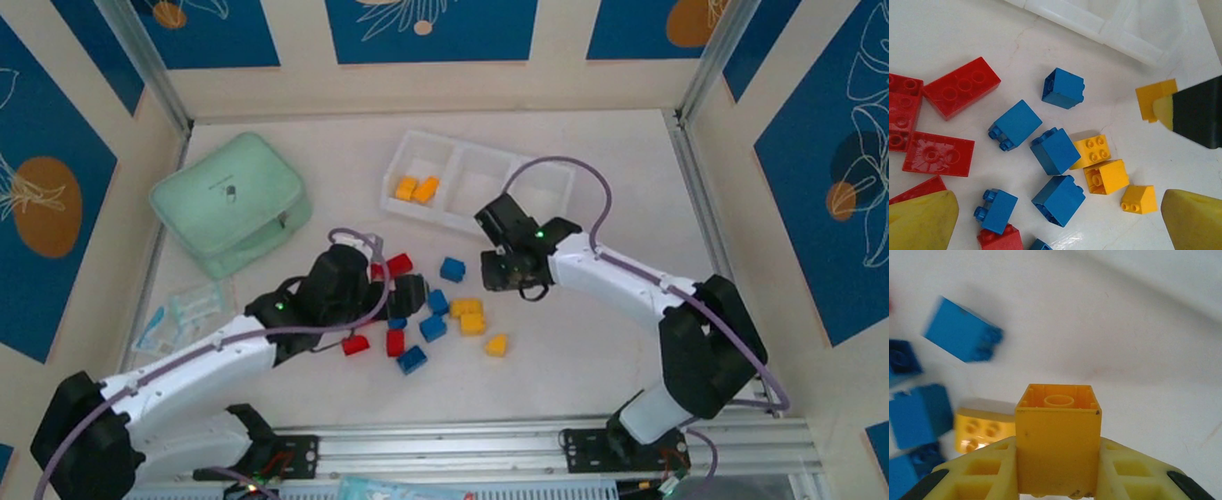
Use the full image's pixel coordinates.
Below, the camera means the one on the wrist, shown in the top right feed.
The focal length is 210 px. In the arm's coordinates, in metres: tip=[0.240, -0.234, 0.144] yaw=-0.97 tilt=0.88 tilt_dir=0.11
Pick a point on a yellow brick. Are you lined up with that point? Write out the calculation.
Yellow brick: pixel (1155, 97)
Where the gripper would land if lowered straight down: (1003, 195)
Gap right in the picture ~ 0.142 m
Gap up in the picture ~ 0.097 m
Picture right, in the arm's axes = (cos(yaw), sin(yaw)) = (cos(-0.97), sin(-0.97)) = (0.565, -0.825)
Picture up, in the arm's axes = (-sin(yaw), cos(yaw)) = (0.825, 0.565)
Move = gap right * picture right + gap up * picture up = 0.142 * (0.565, -0.825) + 0.097 * (0.825, 0.565) = (0.160, -0.062) m
Target = tip + move = (0.240, -0.234) + (0.160, -0.062) = (0.400, -0.296) m
Length of the move = sqrt(0.160**2 + (-0.062)**2) = 0.172 m
Lined up (within 0.02 m)? 0.172 >= 0.02, so no
